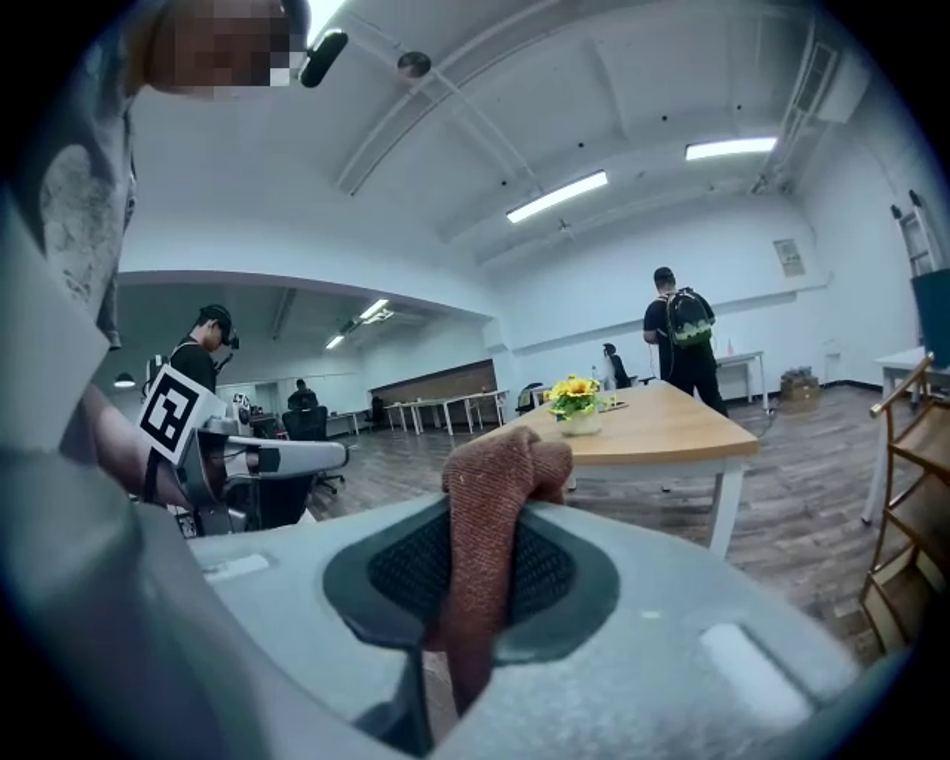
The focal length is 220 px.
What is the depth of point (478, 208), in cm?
273.5
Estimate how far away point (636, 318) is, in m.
2.916
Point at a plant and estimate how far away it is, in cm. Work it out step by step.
Position in the image: (575, 397)
Opposite edges: (554, 401), (599, 389)
Apparent span = √((599 - 554)² + (401 - 389)²) = 47 px
Real span ≈ 13.8 cm
Distance = focal length × real span / apparent span = 220 × 13.8 / 47 = 64.6 cm
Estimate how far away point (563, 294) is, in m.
3.498
